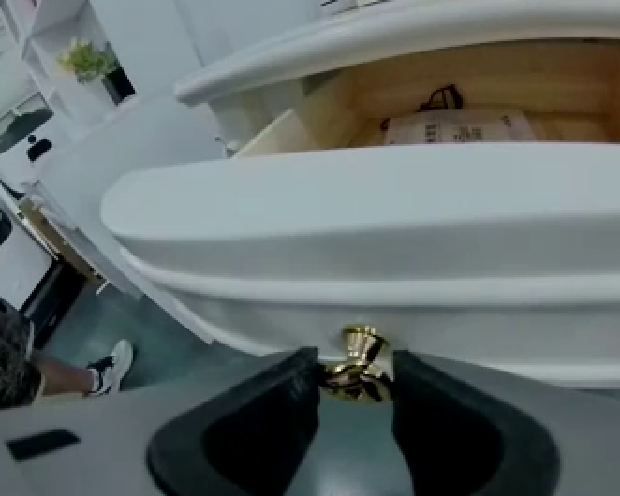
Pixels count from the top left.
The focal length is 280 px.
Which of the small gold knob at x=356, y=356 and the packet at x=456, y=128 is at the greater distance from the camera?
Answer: The packet.
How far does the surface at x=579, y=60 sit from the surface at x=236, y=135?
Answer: 38.9 centimetres.
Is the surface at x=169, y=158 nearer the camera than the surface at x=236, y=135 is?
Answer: No.
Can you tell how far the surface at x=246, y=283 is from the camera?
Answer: 11.6 centimetres.
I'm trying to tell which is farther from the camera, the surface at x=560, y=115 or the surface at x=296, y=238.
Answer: The surface at x=560, y=115.
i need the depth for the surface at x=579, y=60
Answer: 16.1 centimetres.
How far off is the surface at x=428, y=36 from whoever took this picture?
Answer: 12.9 centimetres.
